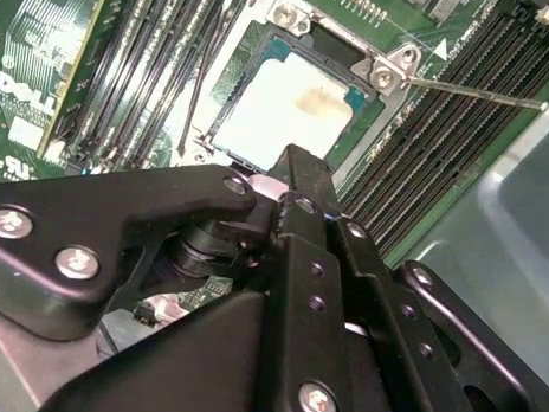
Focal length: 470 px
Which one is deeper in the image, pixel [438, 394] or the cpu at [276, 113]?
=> I think the cpu at [276, 113].
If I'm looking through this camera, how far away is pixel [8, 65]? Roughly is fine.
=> It's roughly 0.19 metres from the lens.
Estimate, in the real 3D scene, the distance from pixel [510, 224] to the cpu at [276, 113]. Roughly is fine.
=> It's about 0.11 metres.
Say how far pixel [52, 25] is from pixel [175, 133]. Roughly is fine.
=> Around 0.06 metres.
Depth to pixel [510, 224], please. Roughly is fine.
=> The camera is 0.19 metres from pixel [510, 224].
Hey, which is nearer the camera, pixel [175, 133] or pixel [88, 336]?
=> Pixel [88, 336] is closer to the camera.
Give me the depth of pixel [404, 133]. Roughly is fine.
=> I'd say 0.21 metres.
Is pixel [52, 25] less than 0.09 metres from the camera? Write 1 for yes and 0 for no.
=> 0
